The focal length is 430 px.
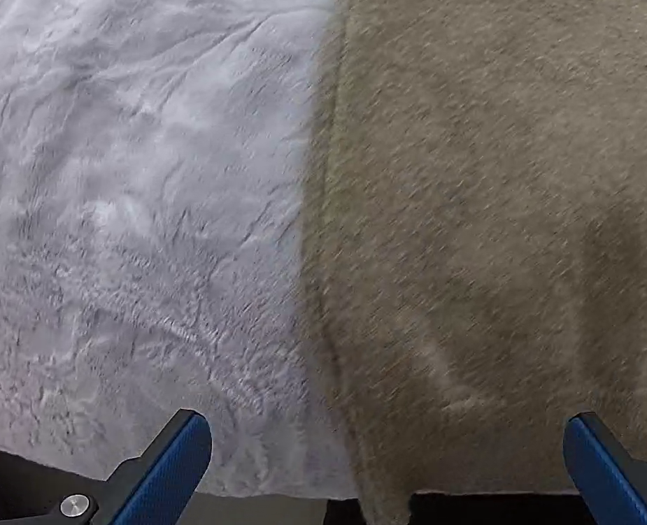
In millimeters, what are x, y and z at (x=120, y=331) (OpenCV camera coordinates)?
(-81, 26, 156)

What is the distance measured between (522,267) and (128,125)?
6.38 inches

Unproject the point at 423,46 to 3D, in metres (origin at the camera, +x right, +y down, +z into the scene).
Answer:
(0.037, -0.087, 0.154)

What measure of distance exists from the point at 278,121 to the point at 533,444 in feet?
0.540

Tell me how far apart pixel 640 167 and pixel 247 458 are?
0.210m

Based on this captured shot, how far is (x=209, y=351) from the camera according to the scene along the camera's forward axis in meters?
0.158

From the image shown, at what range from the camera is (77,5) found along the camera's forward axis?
14.8 centimetres

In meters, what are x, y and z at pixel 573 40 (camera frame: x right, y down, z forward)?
(0.111, -0.106, 0.156)

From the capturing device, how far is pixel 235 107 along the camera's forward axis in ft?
0.513

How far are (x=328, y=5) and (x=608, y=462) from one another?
0.183 metres

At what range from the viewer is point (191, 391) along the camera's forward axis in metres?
0.159

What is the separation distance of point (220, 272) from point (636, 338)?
6.85 inches

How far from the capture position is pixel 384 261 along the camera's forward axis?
0.145 meters

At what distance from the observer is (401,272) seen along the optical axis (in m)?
0.145

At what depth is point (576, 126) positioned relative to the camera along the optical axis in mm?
149

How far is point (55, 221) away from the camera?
0.155 meters

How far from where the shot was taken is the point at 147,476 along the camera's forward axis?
0.266ft
